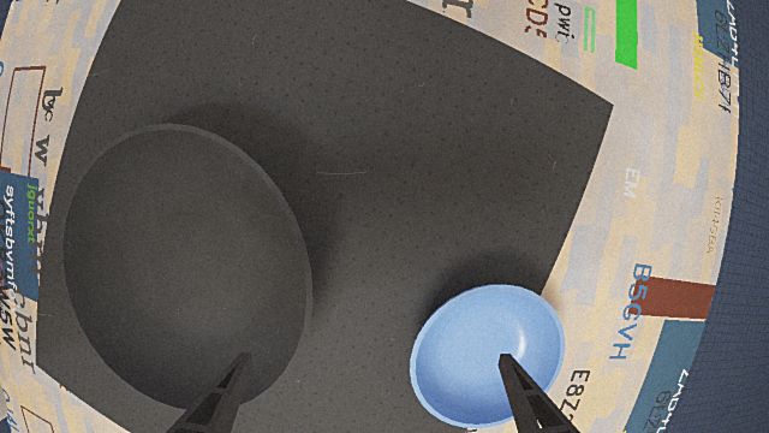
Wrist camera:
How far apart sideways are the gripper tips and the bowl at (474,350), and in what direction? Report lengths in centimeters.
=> That's 5.8 centimeters to the right.
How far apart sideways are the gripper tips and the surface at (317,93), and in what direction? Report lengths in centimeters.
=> That's 3.4 centimeters to the left.
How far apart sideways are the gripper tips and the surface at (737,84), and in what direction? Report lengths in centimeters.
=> That's 29.5 centimeters to the right.
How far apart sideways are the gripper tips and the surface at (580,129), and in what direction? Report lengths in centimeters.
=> That's 12.6 centimeters to the right.
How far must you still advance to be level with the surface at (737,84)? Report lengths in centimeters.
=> 13.0 centimeters.
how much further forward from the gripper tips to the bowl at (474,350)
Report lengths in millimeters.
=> 73 millimeters forward.
